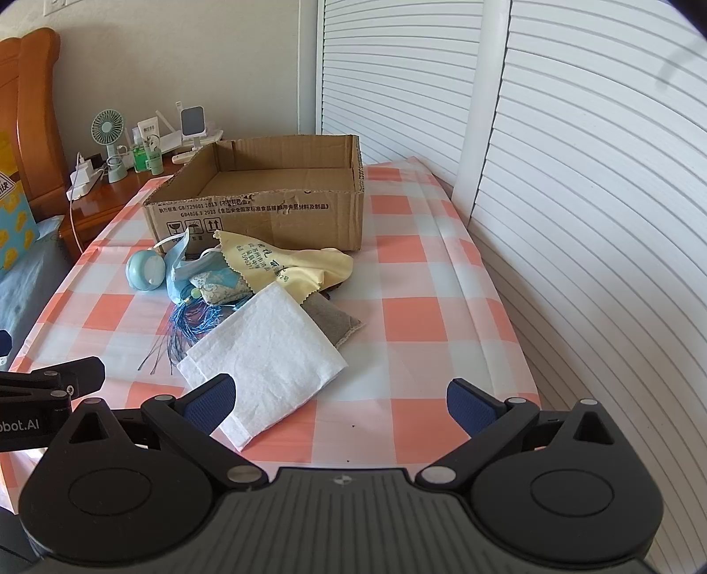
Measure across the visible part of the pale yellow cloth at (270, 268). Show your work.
Actual span ~ 11.3 cm
Edge pixels: (226, 262), (344, 280)
Span in the image = sqrt((344 - 226)**2 + (280 - 262)**2) = 119 px
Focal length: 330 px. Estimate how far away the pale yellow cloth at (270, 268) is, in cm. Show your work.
Distance = focal length * actual span / span in the image = 330 * 11.3 / 119 = 31.3 cm
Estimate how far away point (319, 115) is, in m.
0.994
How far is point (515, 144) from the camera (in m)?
0.352
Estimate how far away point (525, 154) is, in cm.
34.4
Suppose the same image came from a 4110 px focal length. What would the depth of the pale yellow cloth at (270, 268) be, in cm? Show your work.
Distance = focal length * actual span / span in the image = 4110 * 11.3 / 119 = 390.3 cm
